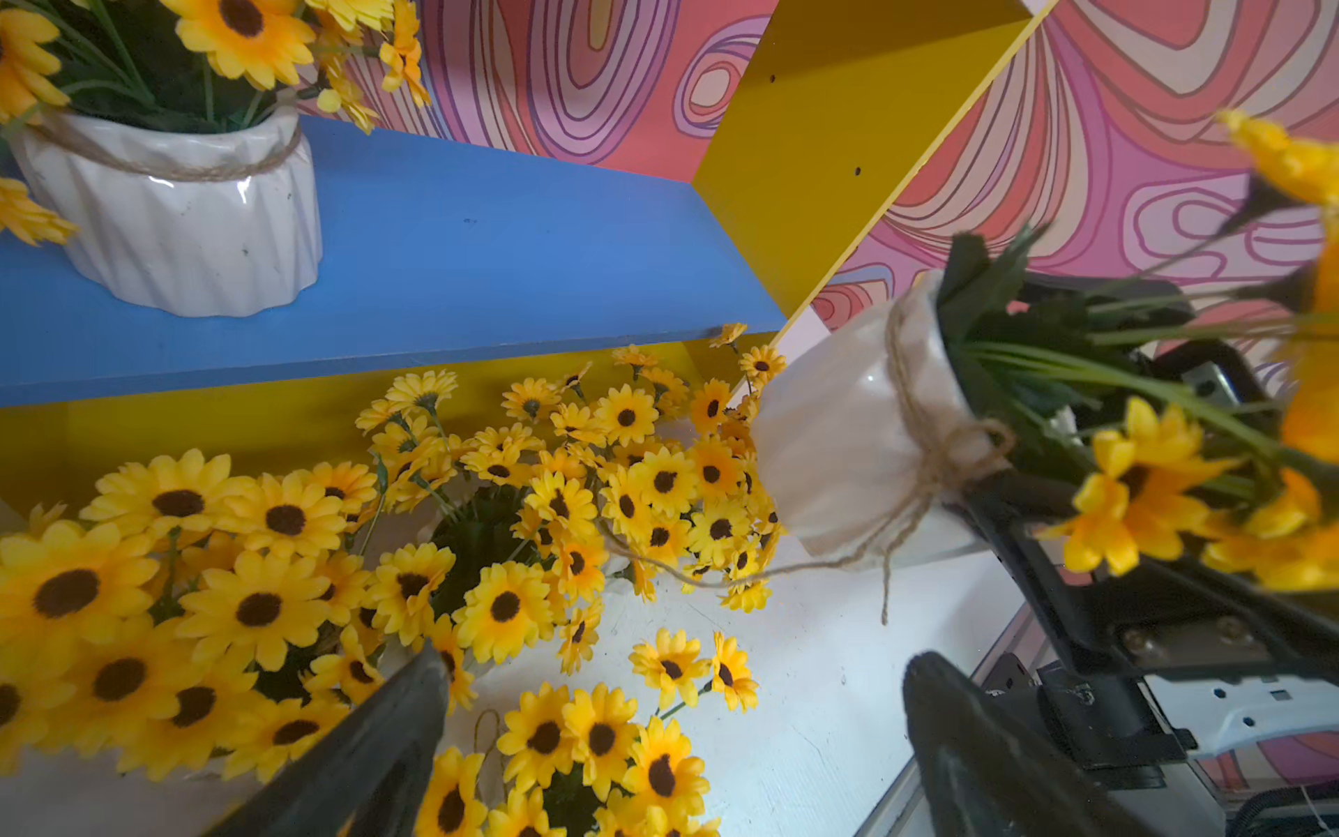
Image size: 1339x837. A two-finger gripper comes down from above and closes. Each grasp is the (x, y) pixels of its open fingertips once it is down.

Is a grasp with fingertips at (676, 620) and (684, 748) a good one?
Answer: Yes

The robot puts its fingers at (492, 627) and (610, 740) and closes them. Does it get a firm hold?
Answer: No

